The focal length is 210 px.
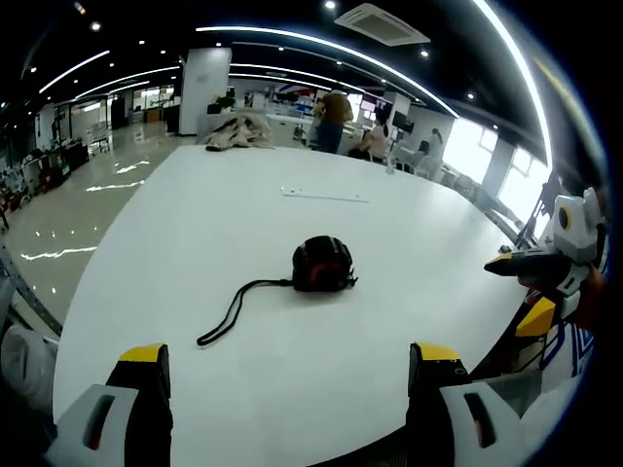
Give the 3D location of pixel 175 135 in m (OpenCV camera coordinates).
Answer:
(-3.141, -2.865, 4.041)

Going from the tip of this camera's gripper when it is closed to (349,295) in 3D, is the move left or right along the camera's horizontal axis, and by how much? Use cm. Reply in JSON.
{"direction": "right", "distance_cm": 8.2}

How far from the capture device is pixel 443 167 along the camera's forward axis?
4.04 m

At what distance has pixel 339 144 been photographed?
116.56 inches

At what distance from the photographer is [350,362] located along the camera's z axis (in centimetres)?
23.7

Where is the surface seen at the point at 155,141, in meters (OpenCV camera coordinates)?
(-3.305, -2.448, 3.457)

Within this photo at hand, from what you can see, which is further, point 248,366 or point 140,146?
point 140,146

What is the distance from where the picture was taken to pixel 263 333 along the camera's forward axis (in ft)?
0.82

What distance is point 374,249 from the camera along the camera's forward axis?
44.6 cm

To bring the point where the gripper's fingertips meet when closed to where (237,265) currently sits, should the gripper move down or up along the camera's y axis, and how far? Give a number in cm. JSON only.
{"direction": "up", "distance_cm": 2.9}

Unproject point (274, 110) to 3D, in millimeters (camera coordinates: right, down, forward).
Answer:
(-663, -3771, 4751)

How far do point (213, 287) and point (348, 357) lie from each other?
0.22 m

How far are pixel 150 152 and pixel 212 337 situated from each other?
443.5cm

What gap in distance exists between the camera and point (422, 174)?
10.882 ft

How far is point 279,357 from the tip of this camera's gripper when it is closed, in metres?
0.14

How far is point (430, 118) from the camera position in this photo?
4588 mm

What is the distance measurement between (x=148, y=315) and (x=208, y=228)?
0.718ft

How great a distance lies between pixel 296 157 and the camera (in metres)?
0.92

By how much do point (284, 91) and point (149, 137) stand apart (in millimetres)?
3990

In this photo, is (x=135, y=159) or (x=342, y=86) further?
(x=342, y=86)

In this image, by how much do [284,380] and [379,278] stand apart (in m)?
0.26

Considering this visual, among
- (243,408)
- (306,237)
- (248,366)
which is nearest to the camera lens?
(243,408)

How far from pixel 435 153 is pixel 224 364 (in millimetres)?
4683

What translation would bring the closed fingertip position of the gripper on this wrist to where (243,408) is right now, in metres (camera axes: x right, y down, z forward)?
(-0.063, 0.119, 0.055)

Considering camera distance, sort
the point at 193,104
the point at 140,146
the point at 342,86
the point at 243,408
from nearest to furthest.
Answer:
1. the point at 243,408
2. the point at 140,146
3. the point at 193,104
4. the point at 342,86

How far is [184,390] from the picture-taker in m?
0.17

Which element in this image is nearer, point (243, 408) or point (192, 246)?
point (243, 408)
